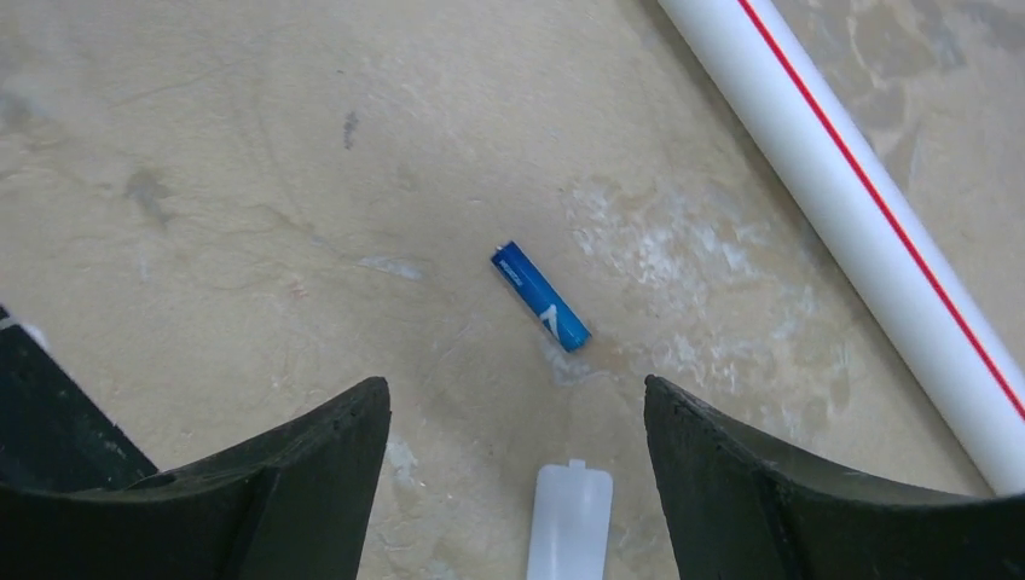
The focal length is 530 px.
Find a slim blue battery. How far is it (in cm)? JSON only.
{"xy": [510, 260], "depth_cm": 17.8}
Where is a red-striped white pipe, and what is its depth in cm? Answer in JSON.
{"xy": [735, 30], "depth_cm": 15.3}
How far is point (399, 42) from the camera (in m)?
0.182
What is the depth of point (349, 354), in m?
0.190
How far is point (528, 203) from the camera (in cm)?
18.4
